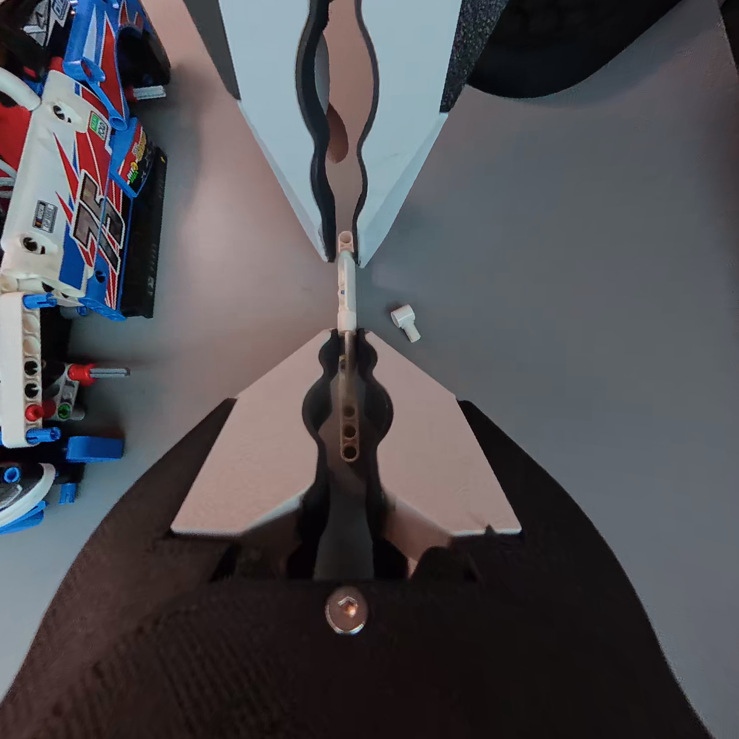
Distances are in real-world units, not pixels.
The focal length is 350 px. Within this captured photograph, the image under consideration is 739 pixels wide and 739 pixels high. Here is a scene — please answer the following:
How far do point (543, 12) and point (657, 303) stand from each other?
0.157 m

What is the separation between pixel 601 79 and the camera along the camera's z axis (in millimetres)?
195

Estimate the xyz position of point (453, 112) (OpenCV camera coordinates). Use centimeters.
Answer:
(4.3, -13.8, 19.2)

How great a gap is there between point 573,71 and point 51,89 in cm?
24.3

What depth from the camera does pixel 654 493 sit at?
13.9 cm

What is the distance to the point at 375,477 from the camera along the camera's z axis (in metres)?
0.075

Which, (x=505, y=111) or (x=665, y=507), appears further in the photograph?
(x=505, y=111)

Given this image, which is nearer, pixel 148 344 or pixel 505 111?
pixel 148 344

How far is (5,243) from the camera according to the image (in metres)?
0.118

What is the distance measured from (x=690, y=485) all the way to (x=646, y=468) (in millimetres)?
15

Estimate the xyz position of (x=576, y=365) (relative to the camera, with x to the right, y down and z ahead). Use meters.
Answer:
(0.084, -0.002, 0.153)

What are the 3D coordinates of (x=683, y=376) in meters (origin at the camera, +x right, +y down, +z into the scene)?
(0.125, 0.003, 0.151)

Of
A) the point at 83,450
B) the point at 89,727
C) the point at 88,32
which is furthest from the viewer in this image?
the point at 88,32

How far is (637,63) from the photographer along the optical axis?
0.646 feet

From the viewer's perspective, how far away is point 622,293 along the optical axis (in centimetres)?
16.1

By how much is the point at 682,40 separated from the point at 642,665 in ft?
0.964

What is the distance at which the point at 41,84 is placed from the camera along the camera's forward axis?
0.461 ft

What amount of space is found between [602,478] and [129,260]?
9.00 inches

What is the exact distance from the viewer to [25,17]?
13.2cm

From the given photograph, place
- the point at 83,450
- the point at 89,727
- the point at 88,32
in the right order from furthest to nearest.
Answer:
the point at 88,32, the point at 83,450, the point at 89,727

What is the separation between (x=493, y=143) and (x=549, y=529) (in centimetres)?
19.0

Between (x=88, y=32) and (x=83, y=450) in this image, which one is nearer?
(x=83, y=450)

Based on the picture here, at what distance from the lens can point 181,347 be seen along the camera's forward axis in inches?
6.20
